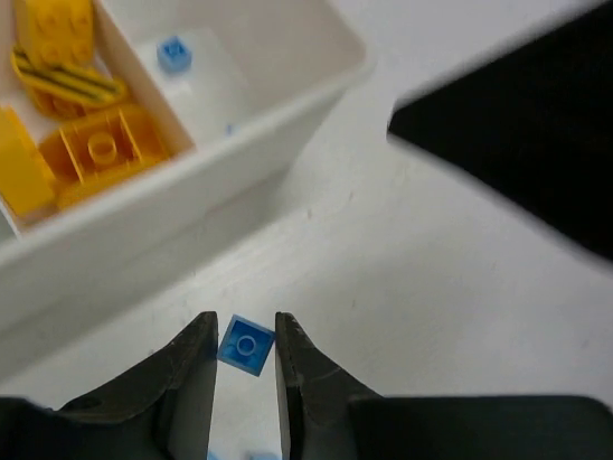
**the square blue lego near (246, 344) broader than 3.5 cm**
no

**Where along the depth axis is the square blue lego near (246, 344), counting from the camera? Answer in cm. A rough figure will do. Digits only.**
15

